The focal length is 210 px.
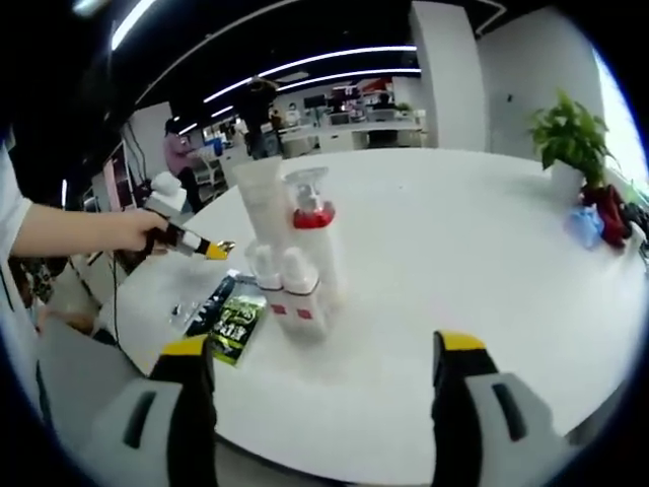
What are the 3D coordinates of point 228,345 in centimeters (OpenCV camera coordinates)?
(-11.9, 13.0, 22.7)

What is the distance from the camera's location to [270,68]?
3467 millimetres

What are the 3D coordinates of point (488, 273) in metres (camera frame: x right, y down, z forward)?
(0.242, 0.045, 0.239)

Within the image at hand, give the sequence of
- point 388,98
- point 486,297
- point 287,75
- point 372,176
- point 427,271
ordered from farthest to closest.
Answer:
point 287,75 > point 388,98 > point 372,176 > point 427,271 > point 486,297

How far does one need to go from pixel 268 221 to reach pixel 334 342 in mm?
149

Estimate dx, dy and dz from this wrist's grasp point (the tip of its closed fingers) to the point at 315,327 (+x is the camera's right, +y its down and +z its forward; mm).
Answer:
(-19, 32, 80)

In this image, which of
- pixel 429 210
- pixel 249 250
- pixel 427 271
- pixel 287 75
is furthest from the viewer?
pixel 287 75

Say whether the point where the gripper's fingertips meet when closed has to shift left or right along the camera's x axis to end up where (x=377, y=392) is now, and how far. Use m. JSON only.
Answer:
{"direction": "right", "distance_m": 0.041}

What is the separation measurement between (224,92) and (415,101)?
458.6 cm

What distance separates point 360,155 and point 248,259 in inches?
35.41

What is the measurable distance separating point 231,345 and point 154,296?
0.26 m

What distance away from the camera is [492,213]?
14.06 inches

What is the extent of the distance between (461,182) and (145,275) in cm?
92.4

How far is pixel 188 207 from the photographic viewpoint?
3.01 m

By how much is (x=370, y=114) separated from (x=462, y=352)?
397.8cm

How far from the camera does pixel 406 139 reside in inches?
110.42

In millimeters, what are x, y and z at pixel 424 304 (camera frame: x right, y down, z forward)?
(124, 76, 232)

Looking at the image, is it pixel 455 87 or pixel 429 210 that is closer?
pixel 429 210

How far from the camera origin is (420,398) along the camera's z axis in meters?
0.14

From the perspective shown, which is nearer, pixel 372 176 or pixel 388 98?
pixel 372 176

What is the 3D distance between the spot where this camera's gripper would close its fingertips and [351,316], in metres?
0.12

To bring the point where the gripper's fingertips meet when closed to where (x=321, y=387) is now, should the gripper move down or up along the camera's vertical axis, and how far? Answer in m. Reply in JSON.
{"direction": "down", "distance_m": 0.087}

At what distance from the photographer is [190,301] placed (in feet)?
1.02

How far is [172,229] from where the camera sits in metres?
0.30

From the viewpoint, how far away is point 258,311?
0.27 m

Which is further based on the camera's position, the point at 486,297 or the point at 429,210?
the point at 429,210

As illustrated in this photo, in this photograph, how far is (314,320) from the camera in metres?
0.20
